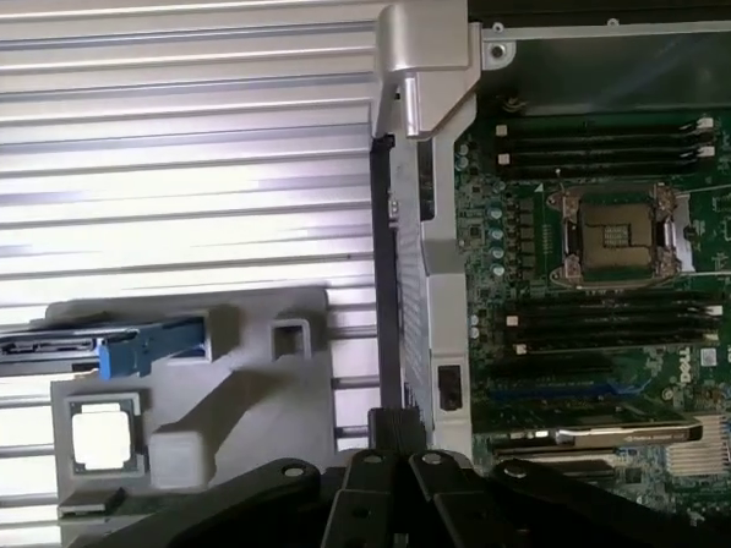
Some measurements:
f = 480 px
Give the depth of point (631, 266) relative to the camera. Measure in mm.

361 mm

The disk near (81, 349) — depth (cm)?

21.9 cm

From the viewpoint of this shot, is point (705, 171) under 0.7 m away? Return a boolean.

true

